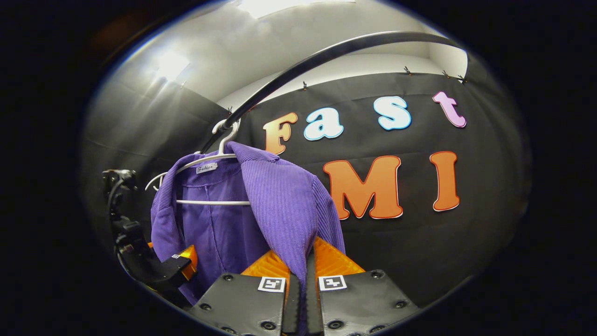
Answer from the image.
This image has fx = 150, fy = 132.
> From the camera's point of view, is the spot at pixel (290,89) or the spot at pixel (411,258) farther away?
spot at pixel (290,89)
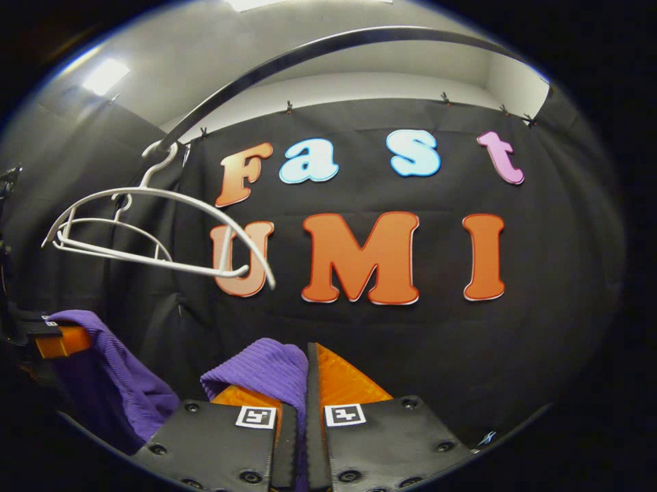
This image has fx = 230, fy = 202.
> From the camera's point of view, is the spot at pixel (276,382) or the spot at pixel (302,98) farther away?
spot at pixel (302,98)
